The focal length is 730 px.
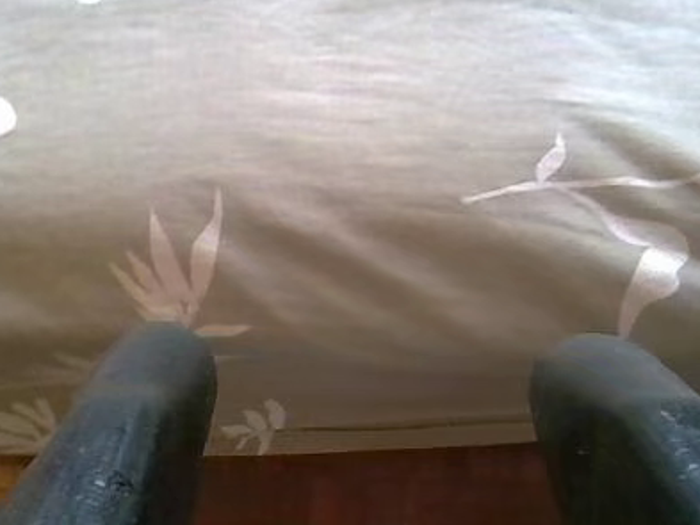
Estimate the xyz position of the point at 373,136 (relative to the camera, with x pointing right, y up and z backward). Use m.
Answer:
(0.008, 0.050, -0.295)

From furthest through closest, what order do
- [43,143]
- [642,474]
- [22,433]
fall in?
[22,433] > [43,143] > [642,474]

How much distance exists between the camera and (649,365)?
8.5 centimetres

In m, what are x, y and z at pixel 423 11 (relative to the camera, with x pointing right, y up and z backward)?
(0.030, 0.105, -0.313)

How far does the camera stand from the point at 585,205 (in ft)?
0.96

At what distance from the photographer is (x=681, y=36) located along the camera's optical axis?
0.32m

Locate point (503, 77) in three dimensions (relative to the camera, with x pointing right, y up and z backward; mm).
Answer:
(62, 75, -305)

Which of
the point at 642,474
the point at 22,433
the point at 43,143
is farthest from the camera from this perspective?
the point at 22,433

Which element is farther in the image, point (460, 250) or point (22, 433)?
point (22, 433)

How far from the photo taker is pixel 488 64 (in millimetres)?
306

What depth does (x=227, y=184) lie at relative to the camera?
11.35 inches

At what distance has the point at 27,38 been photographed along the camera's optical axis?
11.84 inches

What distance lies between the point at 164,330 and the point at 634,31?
0.930ft

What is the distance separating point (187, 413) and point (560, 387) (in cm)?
4.8

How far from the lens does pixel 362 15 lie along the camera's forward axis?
311mm

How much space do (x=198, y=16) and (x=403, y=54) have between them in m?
0.09

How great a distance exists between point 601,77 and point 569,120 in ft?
0.08

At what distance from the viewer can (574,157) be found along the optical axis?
29.7cm

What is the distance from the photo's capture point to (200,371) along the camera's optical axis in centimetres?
9.0

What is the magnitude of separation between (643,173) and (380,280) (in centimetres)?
11.4

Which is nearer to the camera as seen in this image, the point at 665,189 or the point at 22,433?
the point at 665,189

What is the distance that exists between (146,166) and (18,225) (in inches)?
2.23

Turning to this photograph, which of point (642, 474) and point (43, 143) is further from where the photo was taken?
point (43, 143)
